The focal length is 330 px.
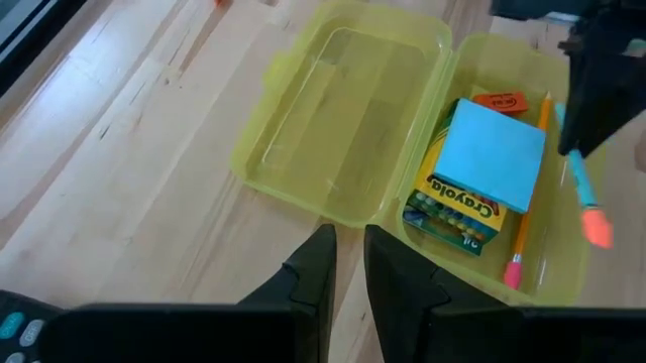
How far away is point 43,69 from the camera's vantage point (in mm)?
316

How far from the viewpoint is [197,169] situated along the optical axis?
0.29 metres

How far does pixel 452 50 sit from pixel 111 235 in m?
0.37

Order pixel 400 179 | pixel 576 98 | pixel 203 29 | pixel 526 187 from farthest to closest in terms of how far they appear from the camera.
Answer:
pixel 203 29, pixel 400 179, pixel 526 187, pixel 576 98

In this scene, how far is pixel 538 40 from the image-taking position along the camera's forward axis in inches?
13.69

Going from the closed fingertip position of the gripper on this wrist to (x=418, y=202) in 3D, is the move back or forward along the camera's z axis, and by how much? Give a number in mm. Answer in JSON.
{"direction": "forward", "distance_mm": 156}

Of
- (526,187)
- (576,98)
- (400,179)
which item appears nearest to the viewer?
(576,98)

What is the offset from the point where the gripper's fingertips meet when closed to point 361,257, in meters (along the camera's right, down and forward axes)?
(0.020, 0.041, 0.160)

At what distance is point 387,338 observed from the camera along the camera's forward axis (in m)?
0.08

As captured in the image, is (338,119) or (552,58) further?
(552,58)

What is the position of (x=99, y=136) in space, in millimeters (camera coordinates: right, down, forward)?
(-206, -44, 296)

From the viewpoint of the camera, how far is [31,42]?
0.33 metres

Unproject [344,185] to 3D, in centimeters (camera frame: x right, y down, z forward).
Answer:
(1.7, 0.0, 28.9)

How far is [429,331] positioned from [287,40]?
334 mm

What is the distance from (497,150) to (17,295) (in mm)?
385

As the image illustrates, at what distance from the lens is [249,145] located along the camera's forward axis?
0.30m

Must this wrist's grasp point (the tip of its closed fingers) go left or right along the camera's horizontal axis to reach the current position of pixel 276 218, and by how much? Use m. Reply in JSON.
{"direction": "left", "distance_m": 0.052}

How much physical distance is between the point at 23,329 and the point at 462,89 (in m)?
0.41

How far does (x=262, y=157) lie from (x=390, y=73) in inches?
6.06

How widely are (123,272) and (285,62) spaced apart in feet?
0.78

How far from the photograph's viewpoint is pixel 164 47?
12.95 inches

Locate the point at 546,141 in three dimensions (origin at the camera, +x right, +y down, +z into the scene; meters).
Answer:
(0.211, -0.041, 0.308)

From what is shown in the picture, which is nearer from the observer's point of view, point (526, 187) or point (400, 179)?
point (526, 187)

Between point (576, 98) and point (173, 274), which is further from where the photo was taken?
point (173, 274)

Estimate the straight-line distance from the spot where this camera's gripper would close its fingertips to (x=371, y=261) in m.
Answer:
0.02

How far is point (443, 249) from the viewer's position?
10.73 inches

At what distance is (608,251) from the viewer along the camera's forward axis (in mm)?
277
